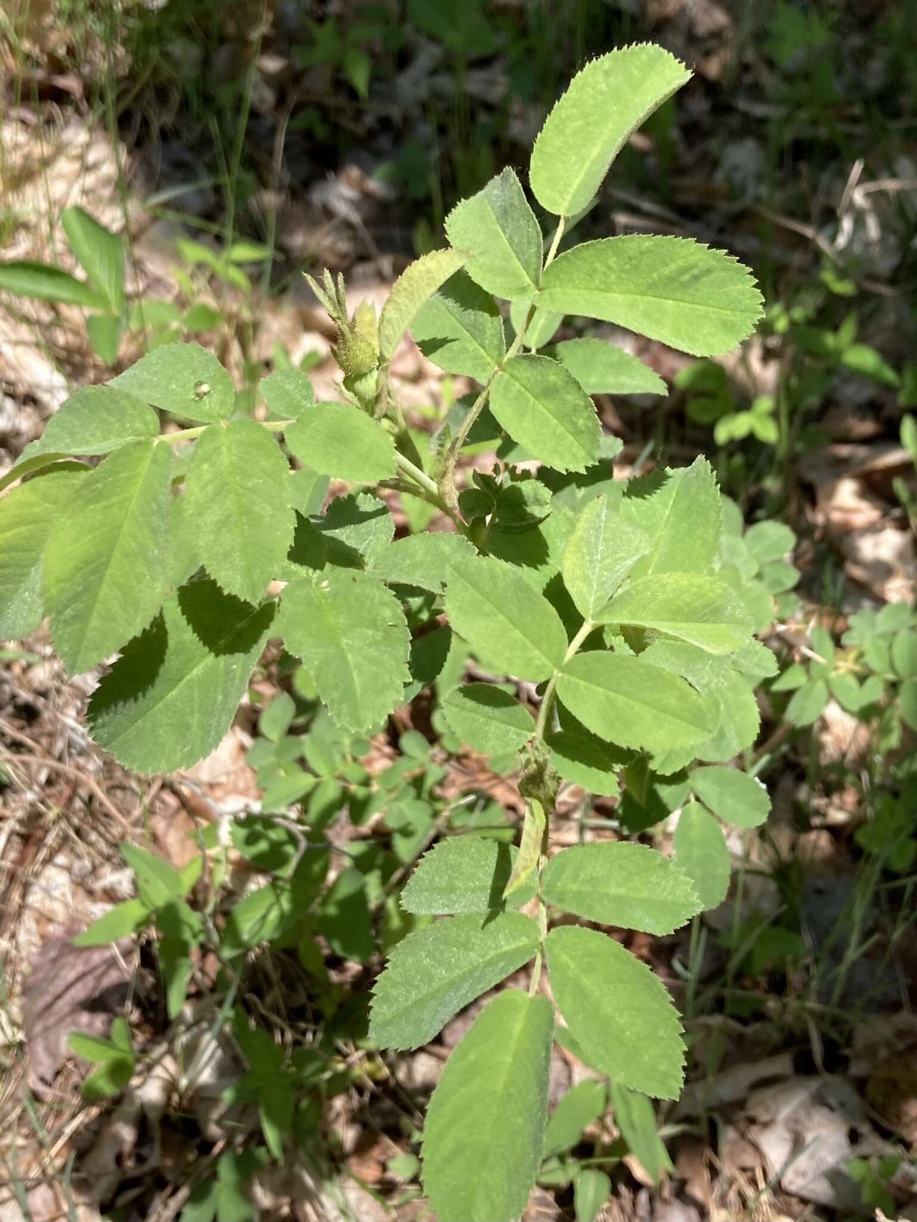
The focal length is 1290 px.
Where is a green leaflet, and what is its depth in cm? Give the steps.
Position in the image: (109, 554)
Endpoints: (74, 673), (145, 441)
Span in pixels = sqrt((145 - 74)**2 + (673 - 441)**2) = 243 px
True span ~ 3.6 cm
Distance from the camera = focal length * true span / span in pixels = 1290 * 3.6 / 243 = 19.1 cm
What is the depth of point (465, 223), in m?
0.213
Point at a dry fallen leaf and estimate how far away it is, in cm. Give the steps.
Position in the image: (70, 997)
Endpoints: (30, 1083), (123, 938)
Span in pixels = sqrt((123 - 30)**2 + (1083 - 938)**2) = 172 px
True span ~ 4.8 cm
Distance from the camera = focal length * true span / span in pixels = 1290 * 4.8 / 172 = 36.0 cm
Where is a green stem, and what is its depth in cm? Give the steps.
Position in the image: (508, 353)
Endpoints: (448, 466), (565, 216)
Span in pixels = sqrt((565 - 448)**2 + (466 - 216)**2) = 276 px
True span ~ 4.5 cm
Distance from the camera = focal length * true span / span in pixels = 1290 * 4.5 / 276 = 21.0 cm
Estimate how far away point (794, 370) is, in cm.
50.5
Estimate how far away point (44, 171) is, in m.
0.493
